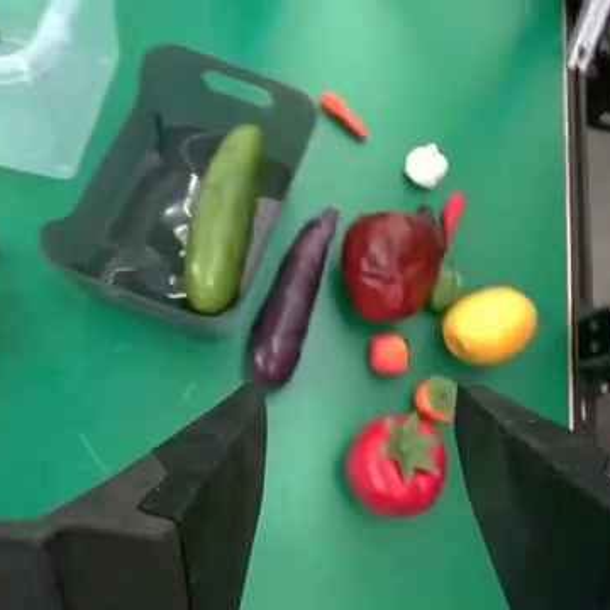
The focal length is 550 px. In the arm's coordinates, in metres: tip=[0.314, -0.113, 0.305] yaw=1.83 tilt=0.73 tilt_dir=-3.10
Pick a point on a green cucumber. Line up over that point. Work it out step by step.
Green cucumber: pixel (224, 210)
Where the gripper would land: (249, 488)
Error right in the picture ~ -0.030 m
Error up in the picture ~ 0.195 m
Picture right, in the arm's axes = (cos(yaw), sin(yaw)) = (cos(1.83), sin(1.83)) = (-0.256, 0.967)
Picture up, in the arm's axes = (-sin(yaw), cos(yaw)) = (-0.967, -0.256)
Move = error right * picture right + error up * picture up = -0.030 * (-0.256, 0.967) + 0.195 * (-0.967, -0.256) = (-0.181, -0.079) m
Goal = tip + move = (0.314, -0.113) + (-0.181, -0.079) = (0.133, -0.192) m
Distance to move = sqrt((-0.181)**2 + (-0.079)**2) = 0.197 m
Already lined up (within 0.02 m)? 0.197 >= 0.02, so no
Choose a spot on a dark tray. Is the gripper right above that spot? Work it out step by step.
Dark tray: pixel (114, 244)
Where the gripper would land: (249, 488)
Error right in the picture ~ -0.114 m
Error up in the picture ~ 0.182 m
Picture right, in the arm's axes = (cos(yaw), sin(yaw)) = (cos(1.83), sin(1.83)) = (-0.256, 0.967)
Picture up, in the arm's axes = (-sin(yaw), cos(yaw)) = (-0.967, -0.256)
Move = error right * picture right + error up * picture up = -0.114 * (-0.256, 0.967) + 0.182 * (-0.967, -0.256) = (-0.147, -0.157) m
Goal = tip + move = (0.314, -0.113) + (-0.147, -0.157) = (0.167, -0.270) m
Distance to move = sqrt((-0.147)**2 + (-0.157)**2) = 0.215 m
Lined up (within 0.02 m)? 0.215 >= 0.02, so no
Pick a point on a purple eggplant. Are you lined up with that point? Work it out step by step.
Purple eggplant: pixel (280, 331)
Where the gripper would land: (249, 488)
Error right in the picture ~ 0.015 m
Error up in the picture ~ 0.106 m
Picture right, in the arm's axes = (cos(yaw), sin(yaw)) = (cos(1.83), sin(1.83)) = (-0.256, 0.967)
Picture up, in the arm's axes = (-sin(yaw), cos(yaw)) = (-0.967, -0.256)
Move = error right * picture right + error up * picture up = 0.015 * (-0.256, 0.967) + 0.106 * (-0.967, -0.256) = (-0.106, -0.013) m
Goal = tip + move = (0.314, -0.113) + (-0.106, -0.013) = (0.208, -0.126) m
Distance to move = sqrt((-0.106)**2 + (-0.013)**2) = 0.107 m
Lined up (within 0.02 m)? 0.107 >= 0.02, so no
